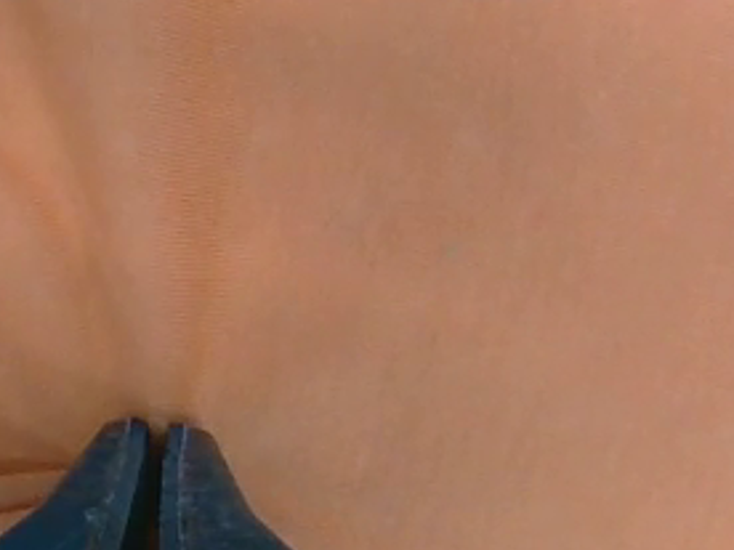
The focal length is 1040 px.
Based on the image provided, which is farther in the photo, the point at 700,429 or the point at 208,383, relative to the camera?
the point at 700,429

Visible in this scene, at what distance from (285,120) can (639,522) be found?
0.277ft

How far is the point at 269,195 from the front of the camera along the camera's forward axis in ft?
0.47

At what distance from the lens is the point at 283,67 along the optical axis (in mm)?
140

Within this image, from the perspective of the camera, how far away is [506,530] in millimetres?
164

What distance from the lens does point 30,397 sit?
0.455 feet

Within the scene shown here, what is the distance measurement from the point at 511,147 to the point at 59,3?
64 mm

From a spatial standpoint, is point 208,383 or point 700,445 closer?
point 208,383

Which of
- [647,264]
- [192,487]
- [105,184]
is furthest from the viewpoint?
[647,264]

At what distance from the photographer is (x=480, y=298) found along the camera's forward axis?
0.504 feet

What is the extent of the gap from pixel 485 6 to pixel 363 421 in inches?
2.36

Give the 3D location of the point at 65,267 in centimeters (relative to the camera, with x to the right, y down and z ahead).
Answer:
(-4.1, -0.1, 13.7)

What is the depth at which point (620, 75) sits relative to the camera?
15.1 cm

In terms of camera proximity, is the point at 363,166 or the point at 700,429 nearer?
the point at 363,166

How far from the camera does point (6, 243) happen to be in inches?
5.28

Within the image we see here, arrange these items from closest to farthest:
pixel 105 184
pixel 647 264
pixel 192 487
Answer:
pixel 192 487 < pixel 105 184 < pixel 647 264

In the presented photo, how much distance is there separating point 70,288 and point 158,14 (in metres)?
0.04

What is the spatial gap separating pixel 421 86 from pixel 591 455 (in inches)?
2.45

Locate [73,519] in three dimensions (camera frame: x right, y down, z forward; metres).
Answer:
(-0.030, 0.025, 0.101)

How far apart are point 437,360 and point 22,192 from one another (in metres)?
0.06

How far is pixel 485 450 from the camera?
0.524ft

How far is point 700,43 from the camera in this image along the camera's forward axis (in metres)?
0.15

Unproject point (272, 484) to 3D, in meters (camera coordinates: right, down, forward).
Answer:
(-0.014, 0.031, 0.154)
